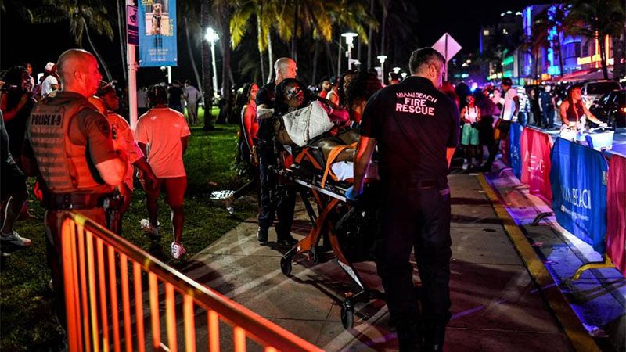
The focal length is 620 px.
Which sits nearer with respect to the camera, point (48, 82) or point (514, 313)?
point (514, 313)

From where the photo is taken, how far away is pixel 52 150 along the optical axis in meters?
4.00

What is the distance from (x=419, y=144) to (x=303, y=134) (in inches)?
64.7

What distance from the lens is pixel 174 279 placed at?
98.9 inches

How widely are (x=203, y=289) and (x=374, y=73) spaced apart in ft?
12.4

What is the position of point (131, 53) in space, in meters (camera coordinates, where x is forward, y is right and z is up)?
(8.40, -2.47, 1.67)

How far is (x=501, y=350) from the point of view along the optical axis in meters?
4.41

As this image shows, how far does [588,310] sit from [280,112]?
11.4 feet

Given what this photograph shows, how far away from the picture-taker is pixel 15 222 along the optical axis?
778 centimetres

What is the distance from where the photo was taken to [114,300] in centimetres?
344

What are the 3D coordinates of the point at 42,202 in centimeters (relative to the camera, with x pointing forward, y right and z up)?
(421, -185, -18)

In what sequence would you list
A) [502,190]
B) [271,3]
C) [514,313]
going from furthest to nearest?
[271,3] > [502,190] > [514,313]

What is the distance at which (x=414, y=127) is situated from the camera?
410 cm

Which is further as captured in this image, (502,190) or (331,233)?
(502,190)

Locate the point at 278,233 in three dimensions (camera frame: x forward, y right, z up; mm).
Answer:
(7418, -410, -693)

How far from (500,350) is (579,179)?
10.5 feet

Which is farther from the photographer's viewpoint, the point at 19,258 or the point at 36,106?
the point at 19,258

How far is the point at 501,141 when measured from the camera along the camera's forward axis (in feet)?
52.3

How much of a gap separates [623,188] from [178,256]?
4.50 m

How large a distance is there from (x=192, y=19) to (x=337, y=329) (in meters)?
48.5

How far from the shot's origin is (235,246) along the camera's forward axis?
735 centimetres

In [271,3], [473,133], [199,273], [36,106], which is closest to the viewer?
[36,106]

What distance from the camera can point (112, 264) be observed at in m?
3.32
